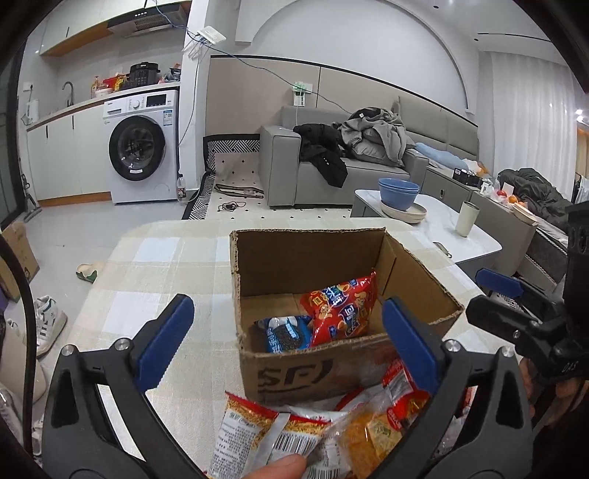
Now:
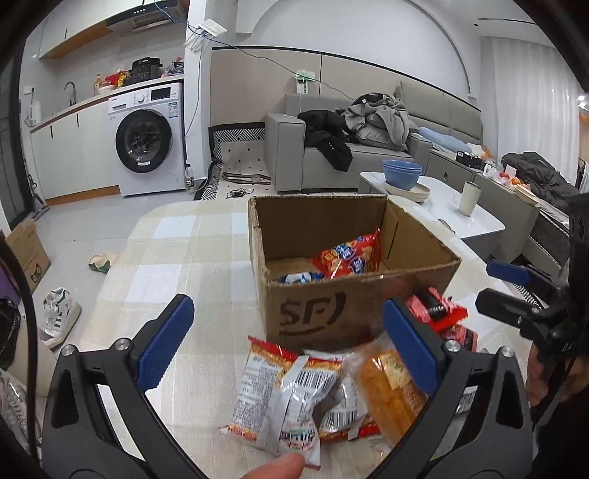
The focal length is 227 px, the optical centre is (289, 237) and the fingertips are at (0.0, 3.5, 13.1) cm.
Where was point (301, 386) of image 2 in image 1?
[279, 451]
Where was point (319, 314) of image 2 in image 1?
[302, 377]
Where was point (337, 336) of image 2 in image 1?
[323, 389]
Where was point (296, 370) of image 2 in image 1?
[275, 433]
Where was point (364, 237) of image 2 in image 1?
[358, 281]
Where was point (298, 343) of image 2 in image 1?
[279, 398]
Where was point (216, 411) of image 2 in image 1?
[194, 457]
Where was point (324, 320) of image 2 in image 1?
[308, 380]
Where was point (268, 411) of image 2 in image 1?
[246, 469]
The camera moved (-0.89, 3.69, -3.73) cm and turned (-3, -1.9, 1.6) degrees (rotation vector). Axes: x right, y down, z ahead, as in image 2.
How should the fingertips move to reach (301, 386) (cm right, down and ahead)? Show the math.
Same point in image 1: (279, 451)
Lens distortion: too large to triangulate
Estimated depth ≈ 17.6 cm
Right of the camera ≈ 1.1 cm
Down from the camera ≈ 13.8 cm
Offset = (right, down, depth) − fingertips = (1.1, 13.8, 17.6) − (0.0, 3.5, 13.1) = (1.1, 10.3, 4.5) cm
Would closing now pinch that exact spot? no
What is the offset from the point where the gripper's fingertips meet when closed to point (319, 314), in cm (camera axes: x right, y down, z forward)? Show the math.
Same point in image 1: (302, 377)
Lens distortion: too large to triangulate
Estimated depth ≈ 21.6 cm
Right of the camera ≈ 2.9 cm
Down from the camera ≈ 7.7 cm
Offset = (right, down, depth) − fingertips = (2.9, 7.7, 21.6) − (0.0, 3.5, 13.1) = (2.9, 4.2, 8.5) cm
Would closing now pinch that exact spot? no
